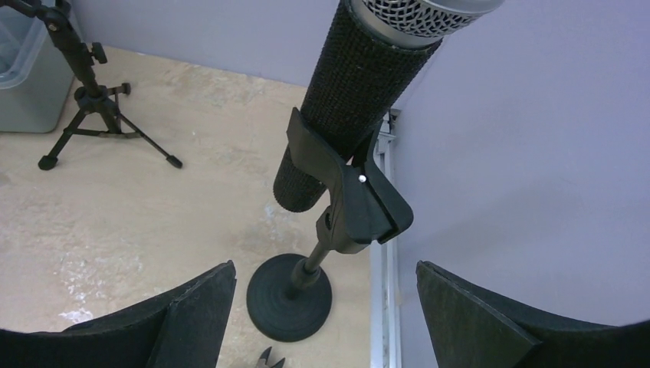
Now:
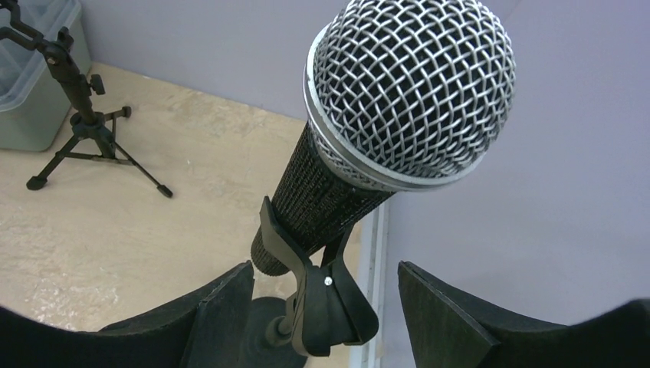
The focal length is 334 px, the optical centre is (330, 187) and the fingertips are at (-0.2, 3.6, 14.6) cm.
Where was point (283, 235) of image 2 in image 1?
[316, 137]
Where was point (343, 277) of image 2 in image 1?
[376, 175]
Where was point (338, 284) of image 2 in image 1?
[372, 182]
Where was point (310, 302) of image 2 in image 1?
[347, 197]
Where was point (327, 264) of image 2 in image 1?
[359, 165]
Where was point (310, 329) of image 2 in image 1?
[351, 220]
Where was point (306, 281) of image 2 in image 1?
[341, 181]
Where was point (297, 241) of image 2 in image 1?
[330, 142]
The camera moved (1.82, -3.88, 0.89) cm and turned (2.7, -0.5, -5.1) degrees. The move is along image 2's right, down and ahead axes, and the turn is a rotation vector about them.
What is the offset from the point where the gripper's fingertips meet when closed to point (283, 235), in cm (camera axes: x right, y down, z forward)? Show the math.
Same point in image 1: (316, 137)
Lens distortion: small
With the camera's turn undone = (316, 137) rotated by (-2.7, 0.5, 5.1) degrees = (323, 152)
Parallax in y = 152 - 235 = -83 px
Pixels from centre = 152 - 187 = -35 px
Depth = (focal length * move down - pixels from centre * move ahead) / parallax = (334 * (-3.88) - (-35) * 0.89) / (-83) = (-1295.92 - (-31.15)) / (-83) = -1264.77 / (-83) = 15.2 cm
Right of the camera = (x - centre x) * depth / focal length = (283 - 330) * 15.2 / 334 = -2.1 cm
Down from the camera = (y - centre y) * depth / focal length = (235 - 187) * 15.2 / 334 = 2.2 cm
Offset = (right, down, depth) - fingertips = (-2.1, 2.2, 15.2) - (-0.2, 3.6, 14.6) = (-1.9, -1.4, 0.6) cm
Between the fingers? maybe
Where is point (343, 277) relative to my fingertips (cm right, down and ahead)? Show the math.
Same point in image 1: (376, 175)
Lens distortion: small
With the camera's turn undone = (376, 175) rotated by (-2.7, 0.5, 5.1) degrees = (379, 195)
Parallax in y = 195 - 277 = -82 px
Pixels from centre = 195 - 187 = 8 px
Depth = (focal length * move down - pixels from centre * move ahead) / parallax = (334 * (-3.88) - 8 * 0.89) / (-82) = (-1295.92 - 7.12) / (-82) = -1303.04 / (-82) = 15.9 cm
Right of the camera = (x - centre x) * depth / focal length = (343 - 330) * 15.9 / 334 = 0.6 cm
Down from the camera = (y - centre y) * depth / focal length = (277 - 187) * 15.9 / 334 = 4.3 cm
Offset = (right, down, depth) - fingertips = (0.6, 4.3, 15.9) - (-0.2, 3.6, 14.6) = (0.8, 0.7, 1.3) cm
Between the fingers? maybe
